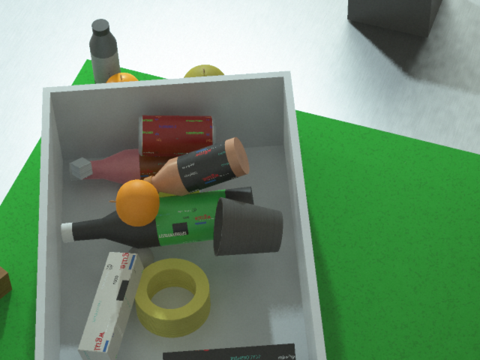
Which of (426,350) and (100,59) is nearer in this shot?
(426,350)

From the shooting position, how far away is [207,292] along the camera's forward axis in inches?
86.48

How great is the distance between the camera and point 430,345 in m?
2.185

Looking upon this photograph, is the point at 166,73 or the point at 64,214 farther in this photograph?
the point at 166,73

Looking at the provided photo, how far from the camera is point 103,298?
2.155 metres

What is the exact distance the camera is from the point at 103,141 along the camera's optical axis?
2.410 m

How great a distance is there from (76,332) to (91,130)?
14.20 inches

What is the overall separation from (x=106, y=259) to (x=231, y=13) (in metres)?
1.465

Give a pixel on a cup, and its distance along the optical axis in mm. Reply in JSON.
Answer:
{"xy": [246, 229], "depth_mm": 2133}

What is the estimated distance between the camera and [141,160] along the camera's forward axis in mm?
2358

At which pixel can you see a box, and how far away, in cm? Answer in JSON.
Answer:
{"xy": [111, 307], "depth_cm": 214.3}

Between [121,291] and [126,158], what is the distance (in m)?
0.286

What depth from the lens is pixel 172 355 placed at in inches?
81.66

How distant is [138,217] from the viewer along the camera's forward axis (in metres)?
2.159

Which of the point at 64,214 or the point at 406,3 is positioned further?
the point at 406,3

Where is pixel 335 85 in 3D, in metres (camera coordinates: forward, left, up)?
(3.477, -0.231, 0.229)

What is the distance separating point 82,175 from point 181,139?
0.574 ft

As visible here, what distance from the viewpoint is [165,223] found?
2.212m

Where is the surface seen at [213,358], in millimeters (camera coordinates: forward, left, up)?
(2074, 38, -257)
